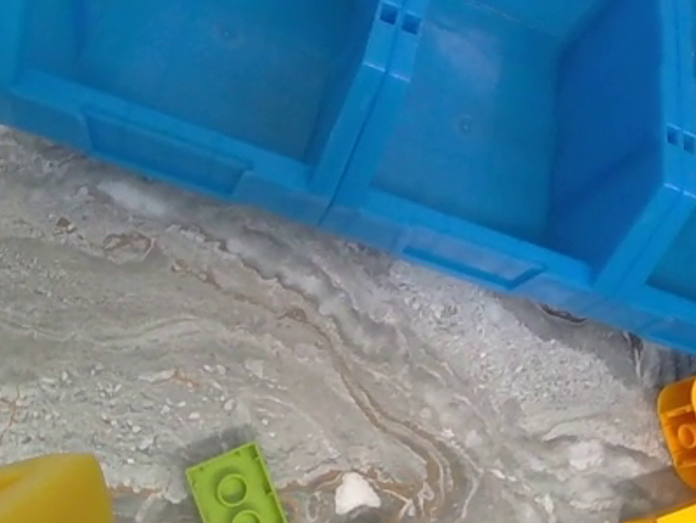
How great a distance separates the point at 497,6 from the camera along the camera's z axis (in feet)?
1.502

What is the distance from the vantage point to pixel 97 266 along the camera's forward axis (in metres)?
0.334

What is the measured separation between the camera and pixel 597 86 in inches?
15.77

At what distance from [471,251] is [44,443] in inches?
7.93

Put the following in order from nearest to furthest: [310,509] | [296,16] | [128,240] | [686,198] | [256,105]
[686,198], [310,509], [128,240], [256,105], [296,16]

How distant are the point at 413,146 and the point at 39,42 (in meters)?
0.196

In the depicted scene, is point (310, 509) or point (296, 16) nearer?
point (310, 509)

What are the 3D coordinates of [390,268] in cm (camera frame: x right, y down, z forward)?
(2.4, 0.4, 37.8)

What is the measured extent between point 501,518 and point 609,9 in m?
0.318

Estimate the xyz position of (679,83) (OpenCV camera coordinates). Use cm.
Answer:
(16.9, -9.1, 33.0)

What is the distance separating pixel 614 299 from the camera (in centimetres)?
33.5

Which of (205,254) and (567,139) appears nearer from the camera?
(205,254)

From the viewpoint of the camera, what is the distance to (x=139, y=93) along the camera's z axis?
14.25 inches

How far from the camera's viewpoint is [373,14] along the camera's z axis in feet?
0.960

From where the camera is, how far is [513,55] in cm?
45.2

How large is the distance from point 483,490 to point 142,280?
0.644ft

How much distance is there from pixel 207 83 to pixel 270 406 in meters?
0.174

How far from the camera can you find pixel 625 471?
370mm

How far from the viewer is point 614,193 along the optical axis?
0.338 m

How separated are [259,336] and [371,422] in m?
0.069

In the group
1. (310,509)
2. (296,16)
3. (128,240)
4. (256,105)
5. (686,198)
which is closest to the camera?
(686,198)

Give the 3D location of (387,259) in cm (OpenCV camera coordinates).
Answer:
(2.2, -0.1, 37.9)

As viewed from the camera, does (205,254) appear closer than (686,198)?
No
